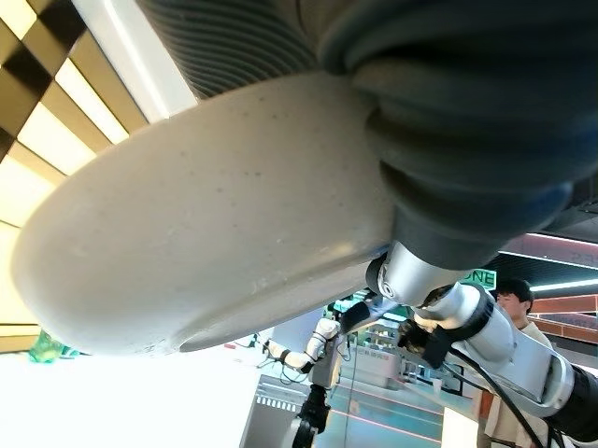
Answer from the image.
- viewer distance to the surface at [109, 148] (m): 0.081
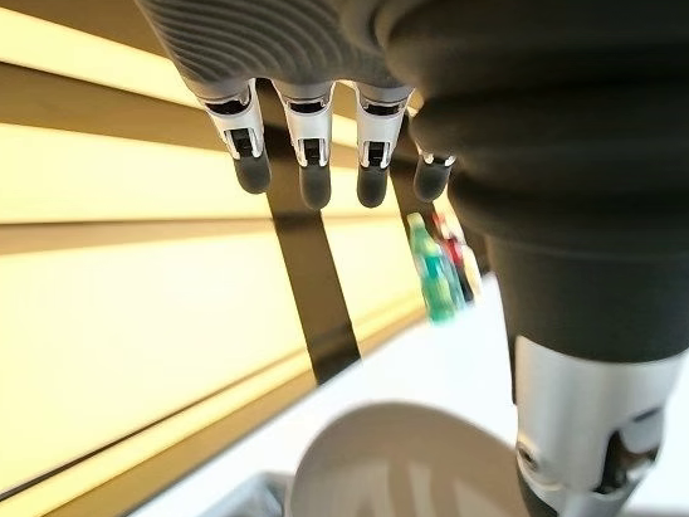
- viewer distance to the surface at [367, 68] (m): 0.089
